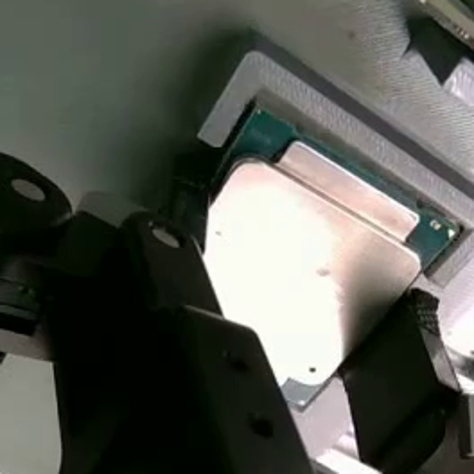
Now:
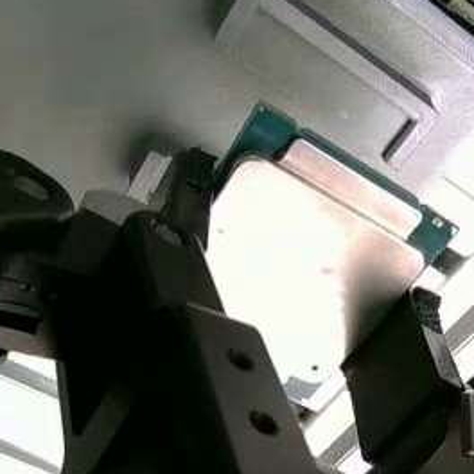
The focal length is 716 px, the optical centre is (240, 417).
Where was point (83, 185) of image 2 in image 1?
hidden
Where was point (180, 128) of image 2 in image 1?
hidden
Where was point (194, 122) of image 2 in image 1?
hidden
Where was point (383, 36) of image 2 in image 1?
[423, 116]
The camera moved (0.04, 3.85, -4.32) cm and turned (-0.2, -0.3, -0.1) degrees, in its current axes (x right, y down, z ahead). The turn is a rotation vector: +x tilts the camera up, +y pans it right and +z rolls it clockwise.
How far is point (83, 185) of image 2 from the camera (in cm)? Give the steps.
In image 1: hidden, so can't triangulate
Depth ≈ 20.4 cm
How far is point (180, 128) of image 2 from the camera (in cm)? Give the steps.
In image 1: hidden, so can't triangulate
Depth ≈ 19.2 cm
